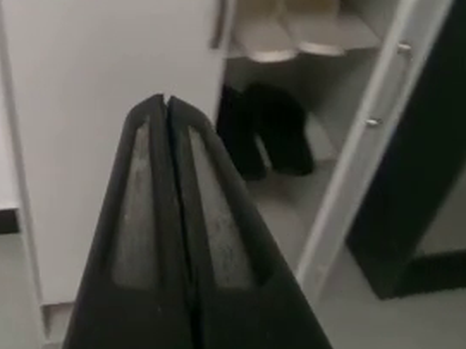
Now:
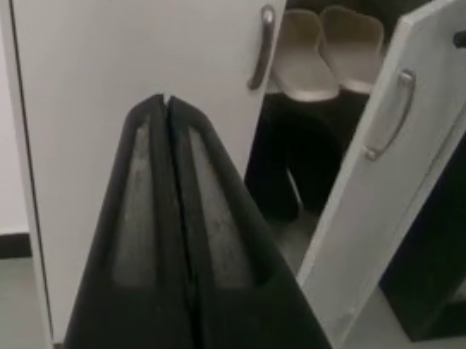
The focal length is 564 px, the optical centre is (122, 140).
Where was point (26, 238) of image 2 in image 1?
[14, 214]
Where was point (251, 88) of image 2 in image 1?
[212, 48]
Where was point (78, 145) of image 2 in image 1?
[58, 104]
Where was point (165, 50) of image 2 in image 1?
[134, 13]
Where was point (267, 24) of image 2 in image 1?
out of view
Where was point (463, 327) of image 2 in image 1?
[428, 284]
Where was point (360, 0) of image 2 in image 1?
out of view
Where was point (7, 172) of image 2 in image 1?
out of view
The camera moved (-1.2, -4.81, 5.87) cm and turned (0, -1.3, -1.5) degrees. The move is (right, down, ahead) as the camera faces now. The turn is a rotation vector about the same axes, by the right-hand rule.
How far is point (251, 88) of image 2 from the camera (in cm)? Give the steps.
In image 1: (212, 48)
Lens distortion: small
With the camera's turn undone = (212, 48) rotated by (0, 1.3, 1.5) degrees = (228, 50)
Shift in y = 50 - 88 = -38 px
Pixels from centre = 50 - 140 = -90 px
Depth = (focal length * move down - pixels from centre * move ahead) / shift = (564 * (-4.81) - (-90) * 5.87) / (-38) = (-2712.84 - (-528.3)) / (-38) = -2184.54 / (-38) = 57.5 cm
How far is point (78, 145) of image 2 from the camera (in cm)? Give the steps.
In image 1: (58, 104)
Lens distortion: small
With the camera's turn undone = (58, 104) rotated by (0, 1.3, 1.5) degrees = (72, 103)
Shift in y = 103 - 145 = -42 px
Pixels from centre = 103 - 140 = -37 px
Depth = (focal length * move down - pixels from centre * move ahead) / shift = (564 * (-4.81) - (-37) * 5.87) / (-42) = (-2712.84 - (-217.19)) / (-42) = -2495.65 / (-42) = 59.4 cm
